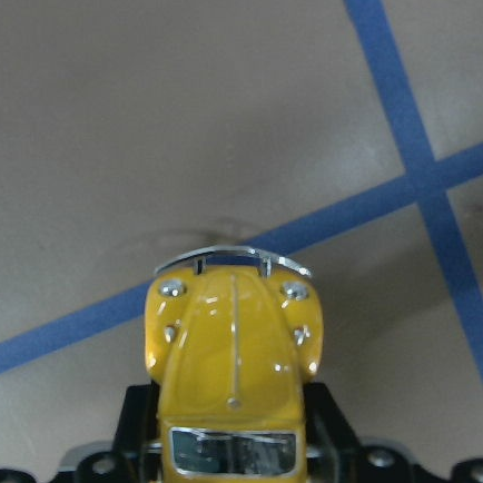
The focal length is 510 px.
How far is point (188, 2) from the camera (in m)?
0.165
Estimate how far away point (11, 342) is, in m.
0.184
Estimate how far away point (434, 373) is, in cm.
18.4
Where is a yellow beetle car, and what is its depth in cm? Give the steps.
Position in the image: (234, 327)
Edge pixels: (148, 371), (316, 371)
Apparent span = 316 - 148 = 168 px
Physical span ≈ 4.7 cm
Distance = focal length × physical span / apparent span = 510 × 4.7 / 168 = 14.3 cm
